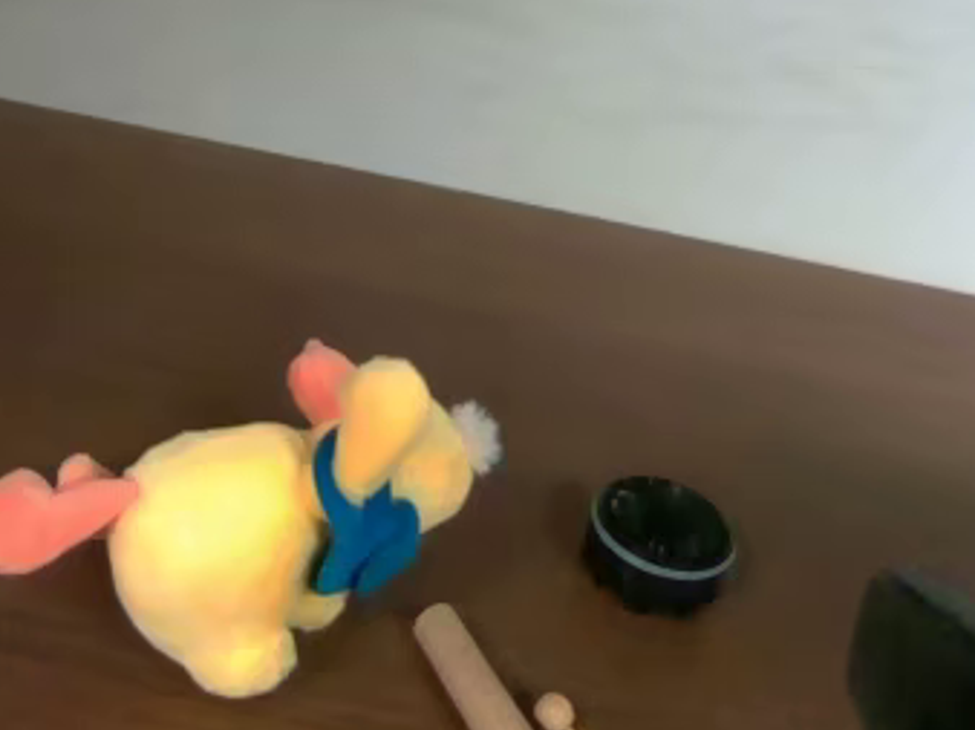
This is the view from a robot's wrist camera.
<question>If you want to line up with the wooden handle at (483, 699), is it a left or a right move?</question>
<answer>right</answer>
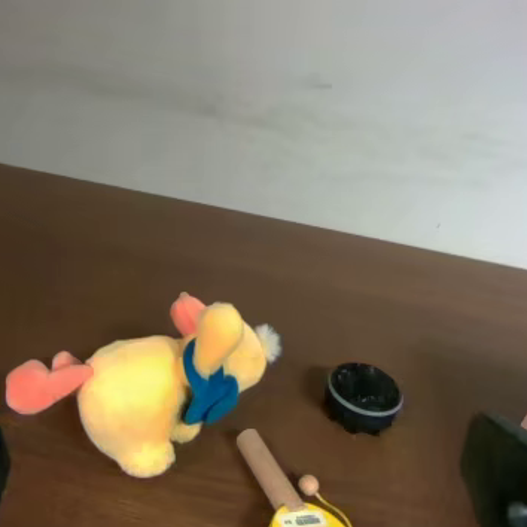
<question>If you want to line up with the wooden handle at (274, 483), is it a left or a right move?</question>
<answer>right</answer>
